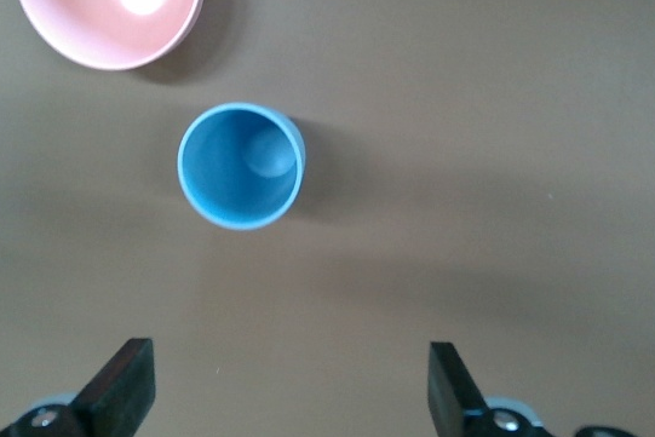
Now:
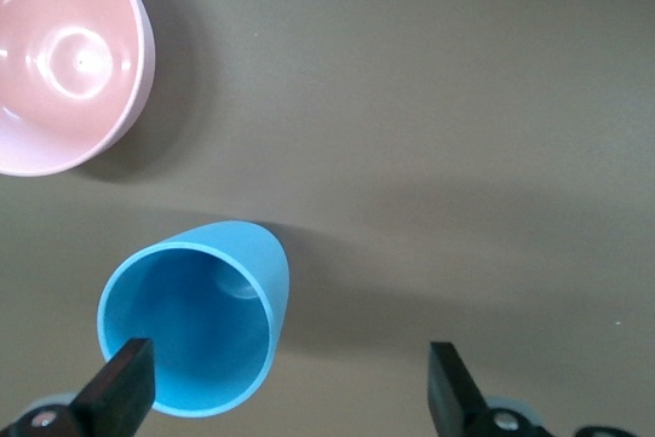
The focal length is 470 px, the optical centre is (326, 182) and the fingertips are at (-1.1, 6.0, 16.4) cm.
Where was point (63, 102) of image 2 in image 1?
[128, 17]
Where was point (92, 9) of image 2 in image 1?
out of view
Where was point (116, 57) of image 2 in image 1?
out of view
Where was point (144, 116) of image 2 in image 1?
[193, 30]
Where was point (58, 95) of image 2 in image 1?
[125, 11]
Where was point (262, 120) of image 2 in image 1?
[284, 37]
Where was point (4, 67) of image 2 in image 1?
out of view
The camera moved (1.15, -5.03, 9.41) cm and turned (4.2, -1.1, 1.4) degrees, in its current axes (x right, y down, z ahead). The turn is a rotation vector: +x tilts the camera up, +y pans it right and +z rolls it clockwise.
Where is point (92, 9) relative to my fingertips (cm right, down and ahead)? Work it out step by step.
Same point in image 1: out of view, so can't triangulate
Estimated depth ≈ 28.0 cm
Right of the camera ≈ -14.1 cm
Down from the camera ≈ -10.4 cm
Offset = (right, down, depth) − fingertips = (-14.1, -10.4, 28.0) − (-1.1, 6.0, 16.4) = (-13.0, -16.4, 11.6) cm
If I closed now, would that point be between the fingertips? no
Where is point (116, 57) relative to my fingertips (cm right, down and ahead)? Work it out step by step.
Same point in image 1: out of view, so can't triangulate
Estimated depth ≈ 28.0 cm
Right of the camera = (x − centre x) × depth ÷ focal length = (116 − 326) × 28.0 ÷ 470 = -12.5 cm
Down from the camera = (y − centre y) × depth ÷ focal length = (57 − 182) × 28.0 ÷ 470 = -7.4 cm
Offset = (right, down, depth) − fingertips = (-12.5, -7.4, 28.0) − (-1.1, 6.0, 16.4) = (-11.4, -13.4, 11.6) cm
If I closed now, would that point be between the fingertips? no
